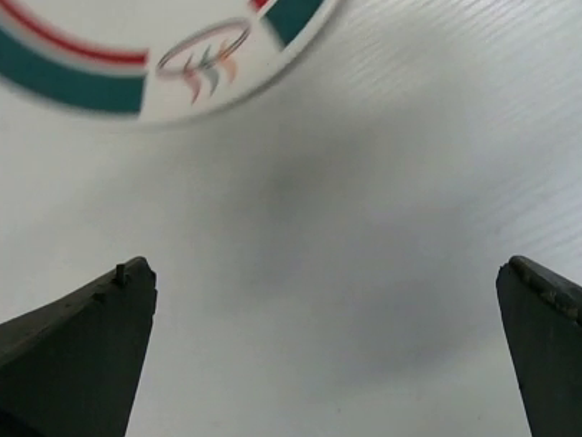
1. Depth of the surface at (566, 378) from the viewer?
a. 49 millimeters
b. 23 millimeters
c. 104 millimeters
c.
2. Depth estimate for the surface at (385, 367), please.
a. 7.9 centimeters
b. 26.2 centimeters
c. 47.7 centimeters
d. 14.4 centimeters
b.
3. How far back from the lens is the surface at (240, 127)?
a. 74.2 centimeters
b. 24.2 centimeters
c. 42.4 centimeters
b.
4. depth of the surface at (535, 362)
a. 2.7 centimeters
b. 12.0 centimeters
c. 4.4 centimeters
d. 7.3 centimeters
b.
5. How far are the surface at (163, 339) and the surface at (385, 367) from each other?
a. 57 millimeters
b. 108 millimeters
b.
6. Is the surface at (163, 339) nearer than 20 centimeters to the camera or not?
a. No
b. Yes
a.
